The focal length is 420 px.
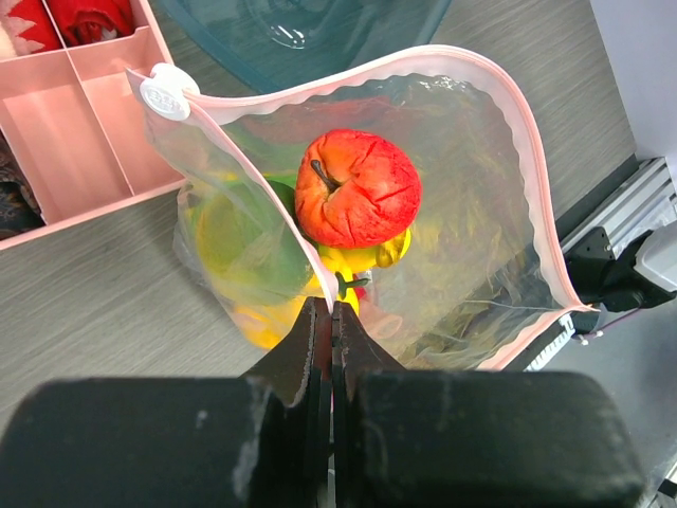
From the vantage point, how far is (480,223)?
22.0cm

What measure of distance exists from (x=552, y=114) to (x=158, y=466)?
27.16 inches

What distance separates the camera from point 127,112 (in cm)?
36.8

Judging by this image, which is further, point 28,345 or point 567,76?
point 567,76

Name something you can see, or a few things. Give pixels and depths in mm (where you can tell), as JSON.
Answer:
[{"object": "red tomato", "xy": [357, 188], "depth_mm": 206}, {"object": "white slider", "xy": [167, 92]}]

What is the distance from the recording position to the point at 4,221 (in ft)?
0.936

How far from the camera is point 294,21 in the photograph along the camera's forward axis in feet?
1.411

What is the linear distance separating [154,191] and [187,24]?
13.1 cm

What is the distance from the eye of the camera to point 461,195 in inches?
8.81

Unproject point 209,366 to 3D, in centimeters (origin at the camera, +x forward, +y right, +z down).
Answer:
(40.7, -12.7, 10.8)

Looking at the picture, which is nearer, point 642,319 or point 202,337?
point 202,337

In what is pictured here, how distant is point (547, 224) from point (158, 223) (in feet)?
1.076

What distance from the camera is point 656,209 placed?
0.712 meters

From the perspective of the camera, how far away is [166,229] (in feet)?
1.267

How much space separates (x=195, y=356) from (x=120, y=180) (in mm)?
176

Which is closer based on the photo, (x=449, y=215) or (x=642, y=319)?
(x=449, y=215)

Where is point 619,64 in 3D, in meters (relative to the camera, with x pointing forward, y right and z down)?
(0.651, 0.444, -0.305)

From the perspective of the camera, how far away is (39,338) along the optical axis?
347 millimetres
